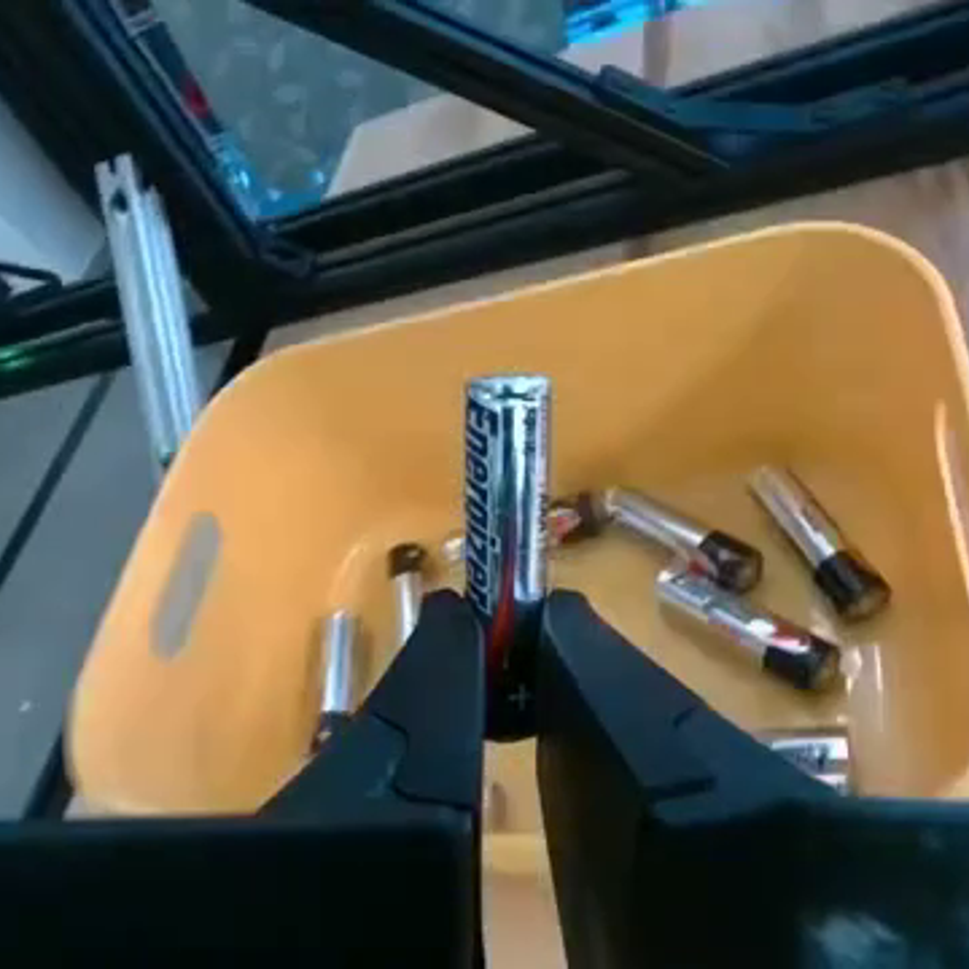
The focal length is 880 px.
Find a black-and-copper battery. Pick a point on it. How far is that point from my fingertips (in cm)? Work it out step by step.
Where the fingertips would meet: at (507, 634), depth ≈ 10.9 cm
Black-and-copper battery: at (504, 399), depth ≈ 9.0 cm
Forward = object depth - fingertip depth = 9.0 - 10.9 = -1.9 cm
Right of the fingertips ≈ -0.2 cm
Down from the fingertips ≈ -2.7 cm
Straight-line distance = √(forward² + right² + down²) = √((-1.9)² + (-0.2)² + (-2.7)²) = 3.3 cm
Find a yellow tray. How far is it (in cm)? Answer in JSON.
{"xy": [749, 351], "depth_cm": 23.6}
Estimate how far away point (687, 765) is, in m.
0.064
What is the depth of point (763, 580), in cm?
24.5
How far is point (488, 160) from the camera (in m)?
0.402
